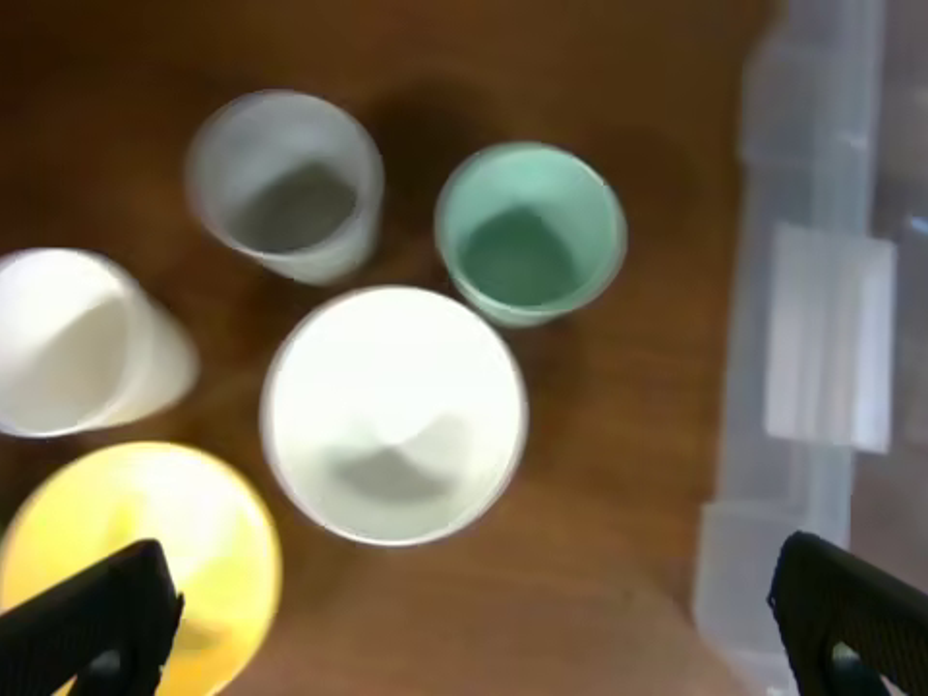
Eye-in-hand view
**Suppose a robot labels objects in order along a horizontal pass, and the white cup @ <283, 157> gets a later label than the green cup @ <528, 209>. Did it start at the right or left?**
right

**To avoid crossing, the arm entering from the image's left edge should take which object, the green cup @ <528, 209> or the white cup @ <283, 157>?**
the white cup

